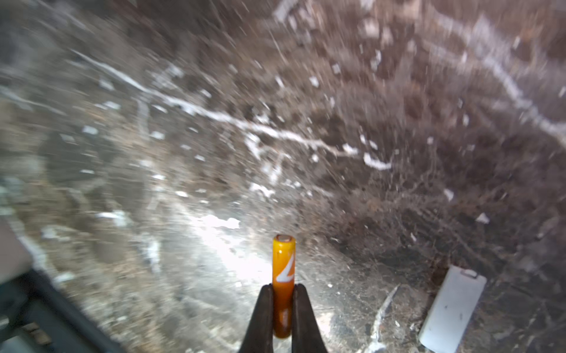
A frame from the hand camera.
Input: Report the depth value at the surface at (455, 193). No need to be exact.
Output: 6in
Input: how far is it the surface at (450, 172) to the surface at (188, 134)
No need to be exact.
Output: 8in
Input: What is the direct line distance between the surface at (110, 170) and the surface at (459, 331)? No need to be exact.
Output: 12in
Input: Estimate the distance from the camera to the surface at (140, 153). No need to be exact.
Output: 7in
Input: The surface at (450, 172) or the surface at (110, 170): which one is farther away from the camera?
Output: The surface at (110, 170)
